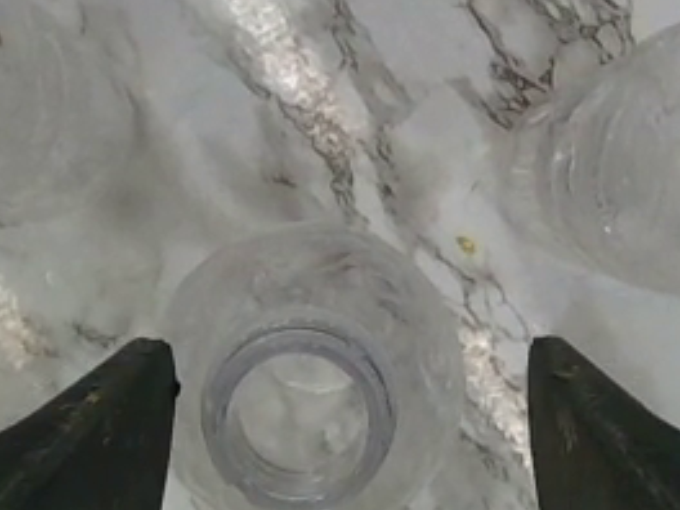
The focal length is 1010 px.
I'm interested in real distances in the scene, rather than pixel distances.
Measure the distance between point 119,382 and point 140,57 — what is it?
246mm

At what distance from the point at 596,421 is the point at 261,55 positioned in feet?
0.882

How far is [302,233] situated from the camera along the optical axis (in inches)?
13.94

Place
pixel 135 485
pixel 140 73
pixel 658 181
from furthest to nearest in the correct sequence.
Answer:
pixel 140 73
pixel 658 181
pixel 135 485

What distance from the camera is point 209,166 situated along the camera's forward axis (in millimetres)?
354

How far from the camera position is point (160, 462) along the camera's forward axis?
144 millimetres

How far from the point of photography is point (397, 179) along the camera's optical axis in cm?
35.5

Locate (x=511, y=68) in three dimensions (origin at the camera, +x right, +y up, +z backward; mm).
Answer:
(61, 66, -354)

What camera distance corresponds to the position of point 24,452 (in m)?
0.103

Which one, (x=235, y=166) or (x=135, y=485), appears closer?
(x=135, y=485)

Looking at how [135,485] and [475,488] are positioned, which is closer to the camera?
[135,485]

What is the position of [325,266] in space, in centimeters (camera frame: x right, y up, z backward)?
(-0.5, -0.4, -35.4)

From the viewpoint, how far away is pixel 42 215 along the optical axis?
354 mm

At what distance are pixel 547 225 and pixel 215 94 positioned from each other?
0.125 metres

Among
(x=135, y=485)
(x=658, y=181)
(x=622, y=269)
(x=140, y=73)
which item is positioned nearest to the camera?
(x=135, y=485)

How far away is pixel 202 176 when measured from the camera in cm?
35.4

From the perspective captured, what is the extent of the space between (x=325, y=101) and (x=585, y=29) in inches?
3.78

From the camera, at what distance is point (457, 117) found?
1.163ft

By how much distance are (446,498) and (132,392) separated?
24.8 centimetres

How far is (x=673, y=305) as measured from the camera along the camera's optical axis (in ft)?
1.165

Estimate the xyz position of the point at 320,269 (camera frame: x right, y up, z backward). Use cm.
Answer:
(-0.6, -0.5, -35.4)

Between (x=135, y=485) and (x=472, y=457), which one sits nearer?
(x=135, y=485)

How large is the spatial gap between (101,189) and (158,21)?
0.061 meters
